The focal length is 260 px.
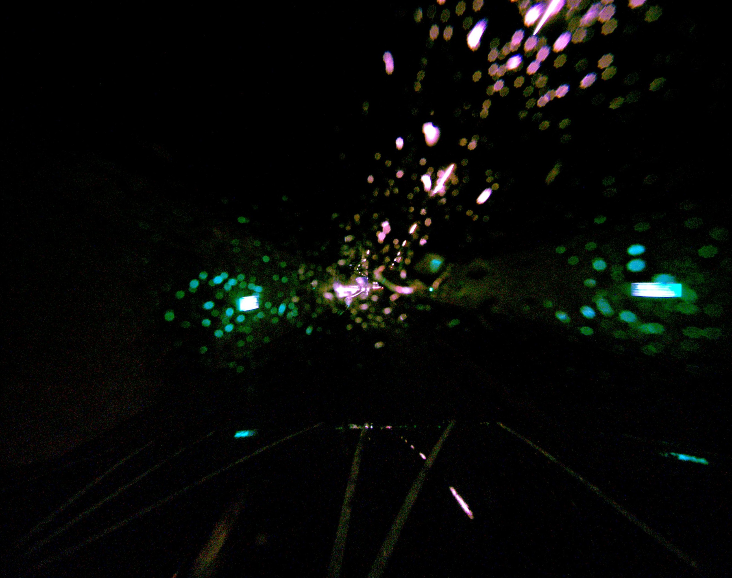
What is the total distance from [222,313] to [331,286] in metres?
15.3

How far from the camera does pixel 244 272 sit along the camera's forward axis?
6.04 metres

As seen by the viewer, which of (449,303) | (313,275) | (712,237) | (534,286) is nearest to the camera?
(712,237)

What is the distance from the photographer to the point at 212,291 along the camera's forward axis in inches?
191

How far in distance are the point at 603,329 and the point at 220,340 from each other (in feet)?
32.0

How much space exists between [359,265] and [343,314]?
20.7m

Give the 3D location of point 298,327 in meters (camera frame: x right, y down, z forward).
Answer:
(-2.90, 1.49, 10.86)

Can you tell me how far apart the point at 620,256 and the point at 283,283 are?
32.1 ft

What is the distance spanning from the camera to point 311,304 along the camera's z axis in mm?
13251

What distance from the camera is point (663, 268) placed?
568cm

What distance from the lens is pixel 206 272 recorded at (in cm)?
468

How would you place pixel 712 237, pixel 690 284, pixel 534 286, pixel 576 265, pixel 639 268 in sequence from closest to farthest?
pixel 712 237 → pixel 690 284 → pixel 639 268 → pixel 576 265 → pixel 534 286

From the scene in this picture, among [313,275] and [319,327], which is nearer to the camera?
[319,327]

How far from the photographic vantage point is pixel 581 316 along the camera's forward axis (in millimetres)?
7951

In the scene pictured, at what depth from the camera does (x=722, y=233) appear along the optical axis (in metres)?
4.71

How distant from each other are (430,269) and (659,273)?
25.8 metres

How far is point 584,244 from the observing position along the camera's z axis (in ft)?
25.7

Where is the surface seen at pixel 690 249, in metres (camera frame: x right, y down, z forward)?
(6.52, -0.86, 5.18)

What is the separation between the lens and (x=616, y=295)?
268 inches

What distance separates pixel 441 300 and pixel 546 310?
1625cm

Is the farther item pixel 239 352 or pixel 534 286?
pixel 534 286

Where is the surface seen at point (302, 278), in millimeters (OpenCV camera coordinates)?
(-2886, -584, 11348)

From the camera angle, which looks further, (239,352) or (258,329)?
(258,329)
